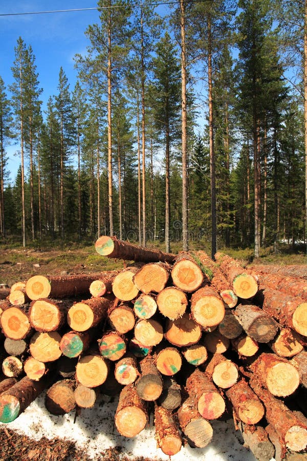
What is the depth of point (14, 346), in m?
3.99
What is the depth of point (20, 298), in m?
4.33
